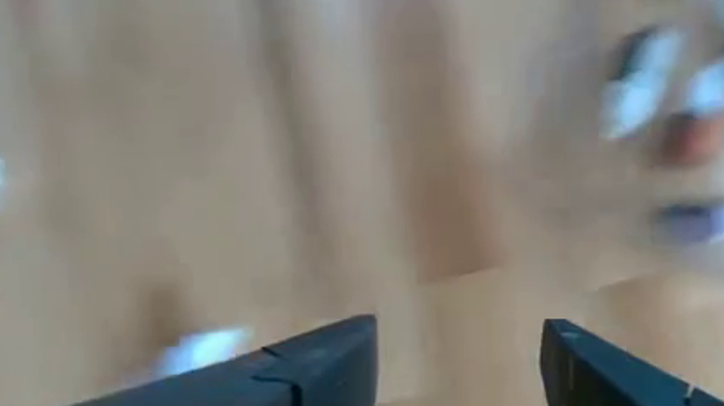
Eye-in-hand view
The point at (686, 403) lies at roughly 65 mm from the camera.
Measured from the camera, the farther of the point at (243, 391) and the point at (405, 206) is the point at (405, 206).
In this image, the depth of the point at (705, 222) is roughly 255 mm.
